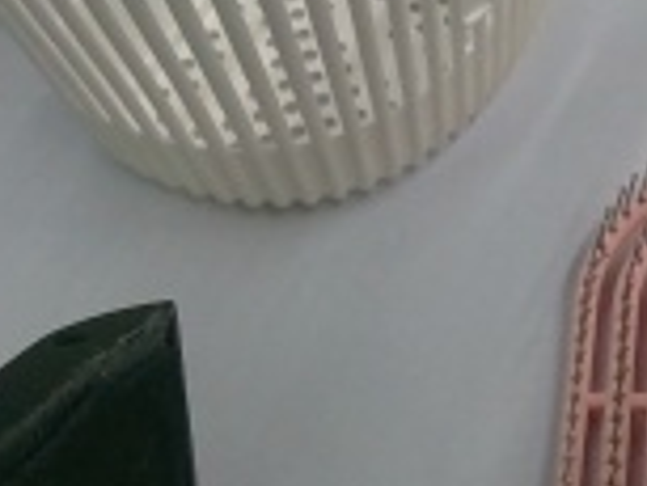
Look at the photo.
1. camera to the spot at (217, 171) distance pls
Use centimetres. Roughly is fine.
24cm
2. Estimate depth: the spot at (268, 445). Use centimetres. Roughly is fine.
22cm
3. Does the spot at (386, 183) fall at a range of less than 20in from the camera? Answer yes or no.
yes
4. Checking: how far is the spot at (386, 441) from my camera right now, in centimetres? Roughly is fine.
21cm
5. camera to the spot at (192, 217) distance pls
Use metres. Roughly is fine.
0.26m
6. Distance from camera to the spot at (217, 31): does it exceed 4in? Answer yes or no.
yes
